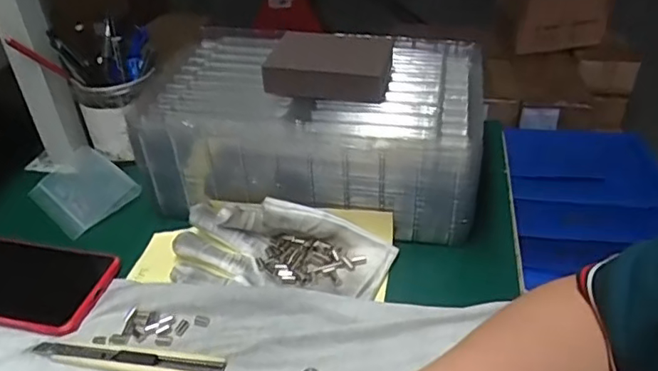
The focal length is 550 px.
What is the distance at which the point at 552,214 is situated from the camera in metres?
1.15

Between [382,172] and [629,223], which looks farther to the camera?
[629,223]

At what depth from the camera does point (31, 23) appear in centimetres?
45.8

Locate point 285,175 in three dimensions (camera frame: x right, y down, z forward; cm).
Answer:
(-3.4, -0.8, 42.8)

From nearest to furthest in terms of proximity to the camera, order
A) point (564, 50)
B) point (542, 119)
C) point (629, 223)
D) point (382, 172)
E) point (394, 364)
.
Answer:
point (394, 364) < point (382, 172) < point (629, 223) < point (542, 119) < point (564, 50)

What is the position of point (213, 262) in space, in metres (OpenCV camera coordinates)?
(-0.091, 0.060, 0.432)

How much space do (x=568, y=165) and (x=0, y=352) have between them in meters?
1.17

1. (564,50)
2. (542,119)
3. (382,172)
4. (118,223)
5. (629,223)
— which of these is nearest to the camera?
(382,172)

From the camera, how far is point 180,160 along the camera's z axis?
439mm

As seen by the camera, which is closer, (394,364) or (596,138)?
(394,364)

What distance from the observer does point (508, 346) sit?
30.1 cm

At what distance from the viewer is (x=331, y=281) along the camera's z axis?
0.42m

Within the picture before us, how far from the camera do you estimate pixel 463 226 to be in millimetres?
429

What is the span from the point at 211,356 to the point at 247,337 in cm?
2.7

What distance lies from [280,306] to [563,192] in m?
0.94

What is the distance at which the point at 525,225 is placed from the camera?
1.18 meters

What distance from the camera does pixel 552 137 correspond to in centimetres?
125.4

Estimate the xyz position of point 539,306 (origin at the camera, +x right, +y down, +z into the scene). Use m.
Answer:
(0.124, 0.071, 0.322)

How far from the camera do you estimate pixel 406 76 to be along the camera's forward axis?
46.3 centimetres

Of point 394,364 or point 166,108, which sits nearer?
point 394,364

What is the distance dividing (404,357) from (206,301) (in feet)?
0.48

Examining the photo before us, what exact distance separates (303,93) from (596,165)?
1.00 metres

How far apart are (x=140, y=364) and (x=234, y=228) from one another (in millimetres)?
126
